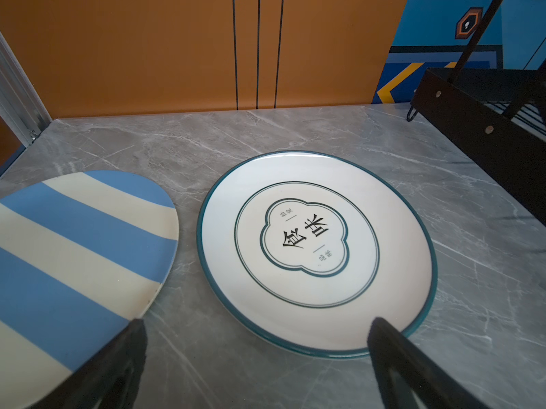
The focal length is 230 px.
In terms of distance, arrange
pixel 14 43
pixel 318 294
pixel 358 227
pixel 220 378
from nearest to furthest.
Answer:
pixel 220 378 < pixel 318 294 < pixel 358 227 < pixel 14 43

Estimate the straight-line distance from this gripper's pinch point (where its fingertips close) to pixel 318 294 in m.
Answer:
0.098

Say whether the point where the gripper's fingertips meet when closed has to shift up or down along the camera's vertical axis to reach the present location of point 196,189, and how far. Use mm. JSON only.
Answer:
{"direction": "up", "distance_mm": 65}

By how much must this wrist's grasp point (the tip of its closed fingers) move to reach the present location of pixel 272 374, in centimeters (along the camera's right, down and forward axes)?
(0.4, 5.2, 5.2)

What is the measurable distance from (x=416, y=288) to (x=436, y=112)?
0.266m

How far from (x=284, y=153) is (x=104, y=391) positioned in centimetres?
23.9

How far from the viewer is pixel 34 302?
15.7 centimetres

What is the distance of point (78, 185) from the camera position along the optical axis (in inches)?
9.12

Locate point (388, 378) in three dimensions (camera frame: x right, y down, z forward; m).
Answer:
(0.042, 0.060, 0.089)

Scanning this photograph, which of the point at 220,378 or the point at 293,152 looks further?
the point at 293,152

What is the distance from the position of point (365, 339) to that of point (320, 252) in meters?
0.069

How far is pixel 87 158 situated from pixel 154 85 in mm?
167

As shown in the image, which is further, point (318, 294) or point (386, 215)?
point (386, 215)

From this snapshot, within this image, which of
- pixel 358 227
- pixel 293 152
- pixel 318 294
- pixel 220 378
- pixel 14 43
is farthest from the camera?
pixel 14 43

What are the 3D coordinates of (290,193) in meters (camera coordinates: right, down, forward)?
(0.018, -0.011, 0.253)

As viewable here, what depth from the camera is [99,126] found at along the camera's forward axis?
1.072ft

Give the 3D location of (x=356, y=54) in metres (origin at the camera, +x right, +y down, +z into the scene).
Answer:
(0.146, -0.249, 0.409)

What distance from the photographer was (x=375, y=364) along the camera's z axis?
0.096 metres

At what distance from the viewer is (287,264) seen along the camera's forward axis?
0.646 feet

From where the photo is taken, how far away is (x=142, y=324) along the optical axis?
0.287 ft

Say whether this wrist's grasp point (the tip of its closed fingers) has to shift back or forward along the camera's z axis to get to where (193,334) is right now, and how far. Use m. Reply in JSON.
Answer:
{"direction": "forward", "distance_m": 0.062}

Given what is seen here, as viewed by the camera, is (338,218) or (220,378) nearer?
(220,378)

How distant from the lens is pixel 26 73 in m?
0.322

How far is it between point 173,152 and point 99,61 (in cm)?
19.8

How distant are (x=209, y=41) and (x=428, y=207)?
0.371 meters

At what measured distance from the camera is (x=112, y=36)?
318 millimetres

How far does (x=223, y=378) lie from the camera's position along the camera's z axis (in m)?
0.144
